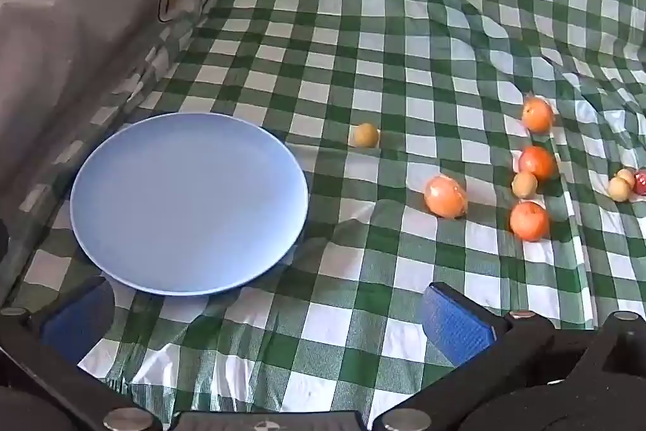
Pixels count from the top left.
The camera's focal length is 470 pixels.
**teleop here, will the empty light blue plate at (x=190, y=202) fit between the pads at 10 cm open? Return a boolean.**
false

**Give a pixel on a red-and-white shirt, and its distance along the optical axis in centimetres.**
I don't see a red-and-white shirt.

